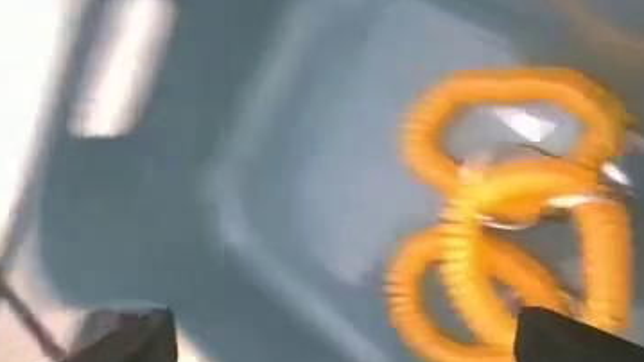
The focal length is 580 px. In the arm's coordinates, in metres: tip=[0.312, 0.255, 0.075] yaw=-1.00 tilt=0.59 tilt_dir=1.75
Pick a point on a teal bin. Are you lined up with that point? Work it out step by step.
Teal bin: at (232, 214)
Where the gripper would land: (443, 267)
Gap right in the image: about -0.084 m
Gap up in the image: about 0.009 m
Image right, in the arm's axes = (cos(yaw), sin(yaw)) = (cos(-1.00), sin(-1.00)) = (0.540, -0.841)
Image up, in the arm's axes = (-sin(yaw), cos(yaw)) = (0.841, 0.540)
Move = gap right * image right + gap up * image up = -0.084 * (0.540, -0.841) + 0.009 * (0.841, 0.540) = (-0.038, 0.076) m
Goal = tip + move = (0.312, 0.255) + (-0.038, 0.076) = (0.274, 0.331) m
Distance to move = sqrt((-0.038)^2 + 0.076^2) = 0.085 m
Lined up (within 0.02 m)? 0.085 >= 0.02, so no
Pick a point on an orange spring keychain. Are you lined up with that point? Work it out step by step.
Orange spring keychain: at (510, 192)
Where the gripper would land: (443, 267)
Gap right in the image: about 0.017 m
Gap up in the image: about 0.021 m
Image right, in the arm's axes = (cos(yaw), sin(yaw)) = (cos(-1.00), sin(-1.00)) = (0.540, -0.841)
Image up, in the arm's axes = (-sin(yaw), cos(yaw)) = (0.841, 0.540)
Move = gap right * image right + gap up * image up = 0.017 * (0.540, -0.841) + 0.021 * (0.841, 0.540) = (0.027, -0.003) m
Goal = tip + move = (0.312, 0.255) + (0.027, -0.003) = (0.339, 0.252) m
Distance to move = sqrt(0.027^2 + (-0.003)^2) = 0.027 m
Lined up (within 0.02 m)? 0.027 >= 0.02, so no
